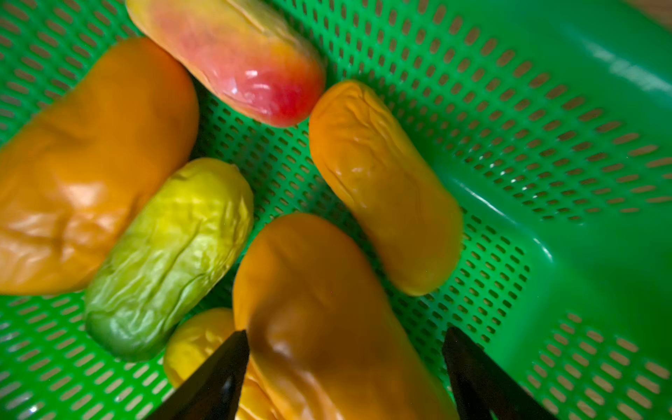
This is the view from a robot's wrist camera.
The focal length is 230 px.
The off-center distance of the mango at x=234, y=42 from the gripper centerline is 2.0 in to the left.
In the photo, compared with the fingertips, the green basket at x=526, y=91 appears higher.
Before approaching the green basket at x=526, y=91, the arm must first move 3.0 in to the right and 3.3 in up.
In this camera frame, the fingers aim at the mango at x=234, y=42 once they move up.
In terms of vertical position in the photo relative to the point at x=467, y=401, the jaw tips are further up.
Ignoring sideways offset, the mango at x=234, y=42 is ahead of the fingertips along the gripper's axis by 2.8 in.
